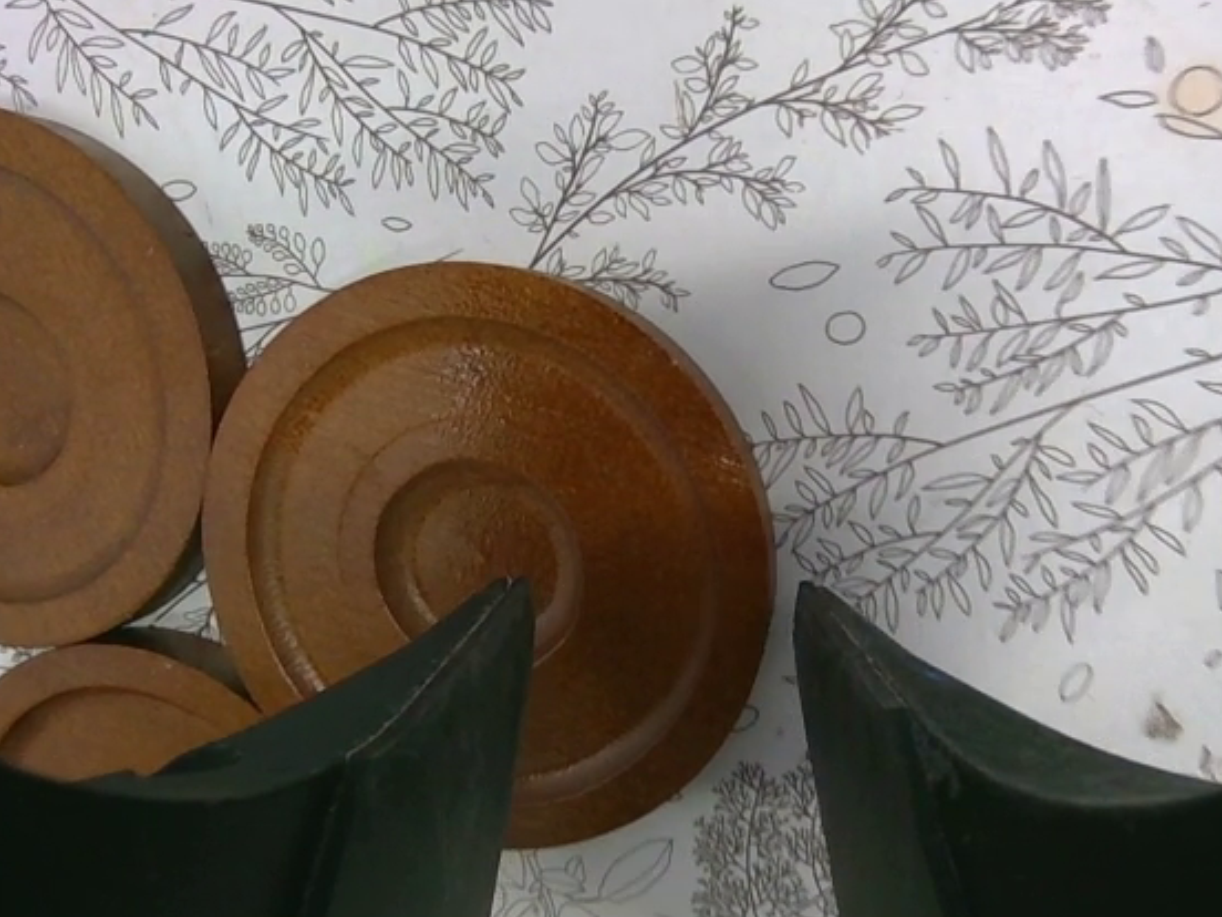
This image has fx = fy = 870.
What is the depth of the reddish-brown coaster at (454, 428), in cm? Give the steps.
True span ≈ 10.7 cm
Edge pixels: (237, 394), (752, 680)
Span in the image = √((752 - 237)² + (680 - 394)²) = 589 px
Distance from the camera = focal length × true span / span in the image = 870 × 10.7 / 589 = 15.8 cm
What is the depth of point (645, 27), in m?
0.144
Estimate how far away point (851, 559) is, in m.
0.153
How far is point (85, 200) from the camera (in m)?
0.161
